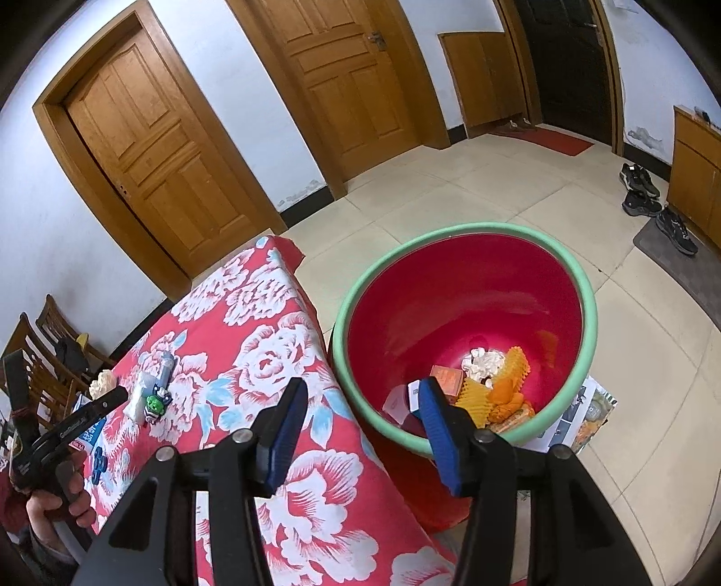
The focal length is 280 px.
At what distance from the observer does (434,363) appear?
0.435 meters

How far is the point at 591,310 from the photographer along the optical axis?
0.526ft

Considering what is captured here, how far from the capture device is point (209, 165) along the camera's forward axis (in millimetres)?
1391

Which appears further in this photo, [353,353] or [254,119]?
[254,119]

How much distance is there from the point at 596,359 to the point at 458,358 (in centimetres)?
52.0

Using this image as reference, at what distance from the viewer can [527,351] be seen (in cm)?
36.9

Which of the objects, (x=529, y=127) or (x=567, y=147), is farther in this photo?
(x=529, y=127)

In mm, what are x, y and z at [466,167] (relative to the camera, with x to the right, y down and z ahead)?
(638, -884, 1427)

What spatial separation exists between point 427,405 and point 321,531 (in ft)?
0.383

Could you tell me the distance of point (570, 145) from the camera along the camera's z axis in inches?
49.41

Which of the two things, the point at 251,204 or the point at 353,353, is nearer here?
the point at 353,353

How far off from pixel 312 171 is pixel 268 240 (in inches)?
53.76

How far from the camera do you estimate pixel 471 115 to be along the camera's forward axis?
1570 mm

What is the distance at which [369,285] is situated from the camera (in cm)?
30.6

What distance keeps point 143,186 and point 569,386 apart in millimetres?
2175

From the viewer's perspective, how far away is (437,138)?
1676mm

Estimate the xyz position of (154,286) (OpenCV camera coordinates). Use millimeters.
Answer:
(-1433, -190, 1516)

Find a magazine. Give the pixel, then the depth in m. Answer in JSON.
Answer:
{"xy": [581, 419], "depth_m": 0.301}
